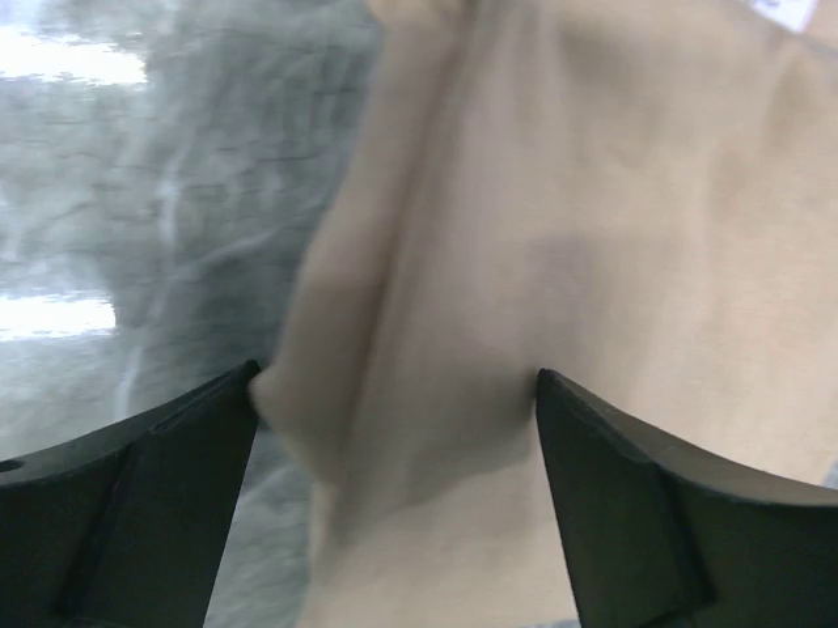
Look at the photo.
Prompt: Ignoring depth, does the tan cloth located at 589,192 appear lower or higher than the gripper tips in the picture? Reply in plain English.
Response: In the picture, the tan cloth located at 589,192 appears higher than the gripper tips.

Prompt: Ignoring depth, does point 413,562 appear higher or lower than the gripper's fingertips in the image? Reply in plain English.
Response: In the image, point 413,562 appears lower than the gripper's fingertips.

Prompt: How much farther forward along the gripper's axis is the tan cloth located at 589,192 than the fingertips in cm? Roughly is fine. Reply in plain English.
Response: The tan cloth located at 589,192: 4 cm.

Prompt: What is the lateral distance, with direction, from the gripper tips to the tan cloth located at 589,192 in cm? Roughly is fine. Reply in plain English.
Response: 5 cm to the right, more or less.

